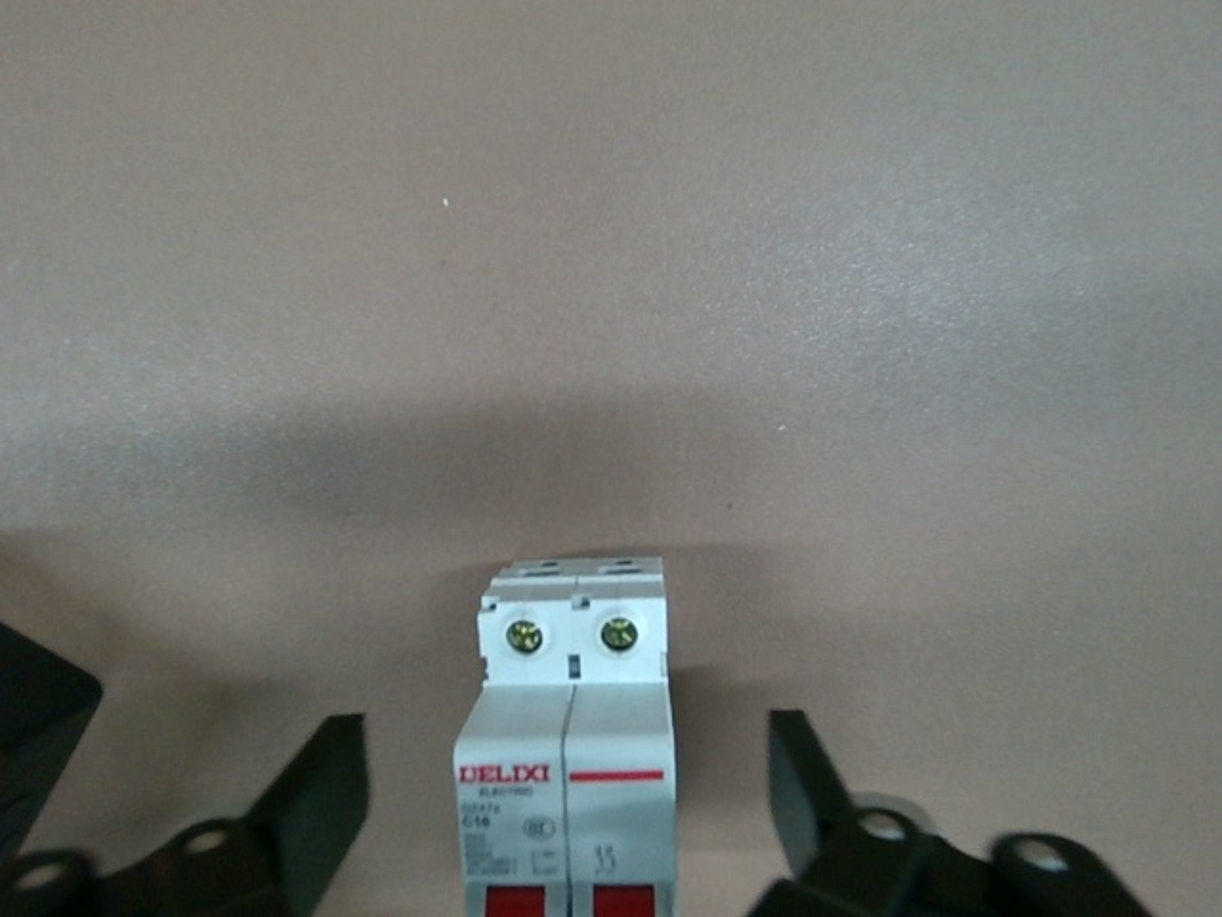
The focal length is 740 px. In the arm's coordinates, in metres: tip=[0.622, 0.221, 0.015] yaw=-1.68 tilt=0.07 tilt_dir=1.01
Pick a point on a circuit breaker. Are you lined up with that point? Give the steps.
Circuit breaker: at (569, 765)
Spot straight below the gripper: (566, 730)
Offset right in the image ≈ 0.005 m
Offset up in the image ≈ 0.011 m, after correcting for the viewing angle (in raw pixels, the point is below the landing spot)
Image right, in the arm's axes = (cos(yaw), sin(yaw)) = (cos(-1.68), sin(-1.68)) = (-0.109, -0.994)
Image up, in the arm's axes = (-sin(yaw), cos(yaw)) = (0.994, -0.109)
Move = offset right * image right + offset up * image up = 0.005 * (-0.109, -0.994) + 0.011 * (0.994, -0.109) = (0.010, -0.006) m
New position = tip + move = (0.622, 0.221) + (0.010, -0.006) = (0.632, 0.215) m
Length of the move = sqrt(0.010^2 + (-0.006)^2) = 0.012 m
Lined up (within 0.02 m)? 0.012 < 0.02, so yes
